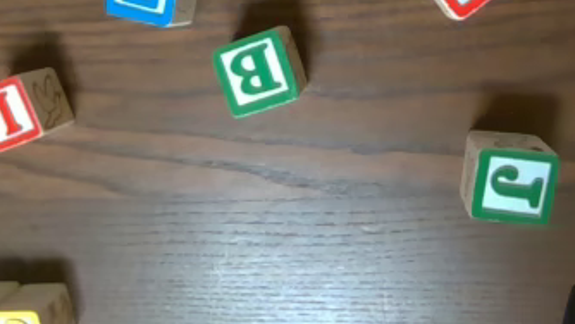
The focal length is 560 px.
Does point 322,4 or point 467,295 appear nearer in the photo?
point 322,4

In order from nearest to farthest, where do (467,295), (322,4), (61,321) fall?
(322,4) → (467,295) → (61,321)

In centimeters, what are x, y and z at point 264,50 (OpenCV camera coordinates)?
(-1.0, -4.5, 22.5)

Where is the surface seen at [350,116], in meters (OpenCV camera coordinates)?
(0.028, -0.021, 0.257)

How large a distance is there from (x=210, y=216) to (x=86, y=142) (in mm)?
74

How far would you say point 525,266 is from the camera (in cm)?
26.4

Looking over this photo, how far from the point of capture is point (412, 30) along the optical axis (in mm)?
243

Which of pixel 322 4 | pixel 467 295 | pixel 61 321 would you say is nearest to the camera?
pixel 322 4

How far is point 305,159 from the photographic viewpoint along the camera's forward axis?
10.49 inches

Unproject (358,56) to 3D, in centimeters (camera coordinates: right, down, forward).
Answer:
(3.1, -4.7, 24.9)

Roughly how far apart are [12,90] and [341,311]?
190mm

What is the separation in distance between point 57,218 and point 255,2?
15.8 cm

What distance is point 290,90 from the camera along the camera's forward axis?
0.746ft

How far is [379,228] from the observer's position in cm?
27.0

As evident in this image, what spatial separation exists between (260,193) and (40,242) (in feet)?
0.43

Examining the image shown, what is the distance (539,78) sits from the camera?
0.24m

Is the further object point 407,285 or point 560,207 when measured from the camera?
point 407,285

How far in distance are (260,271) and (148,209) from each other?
0.216 feet

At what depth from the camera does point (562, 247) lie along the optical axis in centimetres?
25.9

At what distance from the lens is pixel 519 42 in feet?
0.78

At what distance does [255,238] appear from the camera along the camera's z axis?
282 mm

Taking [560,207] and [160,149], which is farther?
[160,149]

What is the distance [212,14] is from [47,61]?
0.09 m
